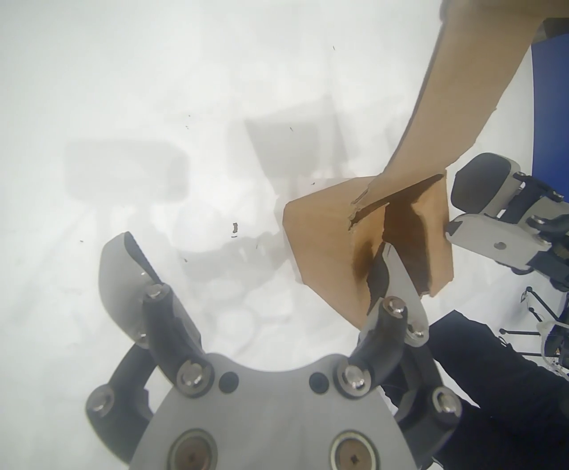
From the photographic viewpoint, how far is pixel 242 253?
6.89 inches

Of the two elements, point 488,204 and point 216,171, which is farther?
point 488,204

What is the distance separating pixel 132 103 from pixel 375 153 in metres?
0.20

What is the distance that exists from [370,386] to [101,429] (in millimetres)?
79

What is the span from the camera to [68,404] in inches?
5.78

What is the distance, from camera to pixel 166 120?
141 mm

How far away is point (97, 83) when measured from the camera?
123 millimetres

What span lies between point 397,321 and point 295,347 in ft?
0.53

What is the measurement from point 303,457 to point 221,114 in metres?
0.18

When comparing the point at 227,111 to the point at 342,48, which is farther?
the point at 342,48

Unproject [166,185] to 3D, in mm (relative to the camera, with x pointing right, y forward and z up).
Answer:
(-77, 148, 35)

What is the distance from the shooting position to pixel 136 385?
0.07 metres

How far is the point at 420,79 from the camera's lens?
208mm

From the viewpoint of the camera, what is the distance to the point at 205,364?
60mm

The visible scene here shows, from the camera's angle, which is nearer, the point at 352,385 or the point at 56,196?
the point at 352,385

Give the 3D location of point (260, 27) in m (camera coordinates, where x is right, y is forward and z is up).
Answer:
(-0.012, 0.149, 0.153)

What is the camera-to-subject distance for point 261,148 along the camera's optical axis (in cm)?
16.6

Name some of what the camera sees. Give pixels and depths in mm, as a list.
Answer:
- carton [324, 241]: 126 mm
